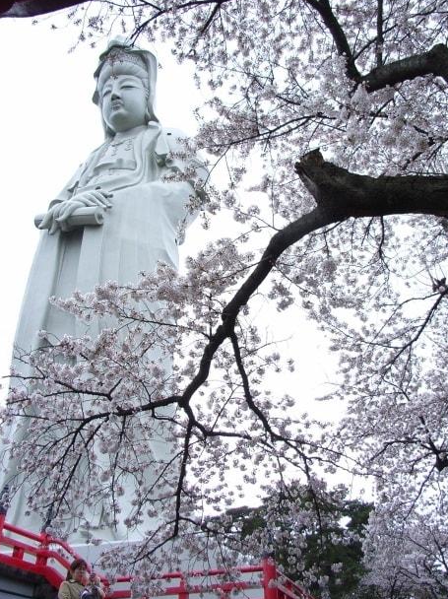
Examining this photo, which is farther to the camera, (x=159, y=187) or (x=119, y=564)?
(x=159, y=187)

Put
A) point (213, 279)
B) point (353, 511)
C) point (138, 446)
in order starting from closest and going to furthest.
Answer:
point (213, 279), point (138, 446), point (353, 511)

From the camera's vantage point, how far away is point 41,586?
5.35 meters

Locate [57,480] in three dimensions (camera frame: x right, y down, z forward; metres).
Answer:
(-1.42, 1.54, 5.07)

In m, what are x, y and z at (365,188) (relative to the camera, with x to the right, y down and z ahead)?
(0.78, -0.61, 3.28)

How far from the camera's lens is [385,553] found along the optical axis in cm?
1128

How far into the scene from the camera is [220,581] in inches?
205

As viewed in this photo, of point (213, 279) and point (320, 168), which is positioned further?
point (213, 279)

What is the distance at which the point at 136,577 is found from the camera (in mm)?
5085

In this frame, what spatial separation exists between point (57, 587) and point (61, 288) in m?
5.19

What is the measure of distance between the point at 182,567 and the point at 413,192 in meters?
4.50

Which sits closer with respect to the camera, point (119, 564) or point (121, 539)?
point (119, 564)

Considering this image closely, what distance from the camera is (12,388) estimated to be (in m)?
5.38

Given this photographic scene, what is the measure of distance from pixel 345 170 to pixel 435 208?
1.87 ft

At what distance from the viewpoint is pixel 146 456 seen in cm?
726

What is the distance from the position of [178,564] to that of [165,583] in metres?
0.34

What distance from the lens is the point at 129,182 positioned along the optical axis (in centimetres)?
1043

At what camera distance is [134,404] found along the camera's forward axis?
6.83 metres

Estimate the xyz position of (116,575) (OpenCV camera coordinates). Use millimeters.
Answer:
(-972, 2499, 5368)

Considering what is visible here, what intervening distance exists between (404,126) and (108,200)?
6.08 m

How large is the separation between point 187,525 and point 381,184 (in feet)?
12.0

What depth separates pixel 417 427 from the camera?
8.49 m

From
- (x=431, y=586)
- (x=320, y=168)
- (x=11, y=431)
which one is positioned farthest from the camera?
(x=431, y=586)
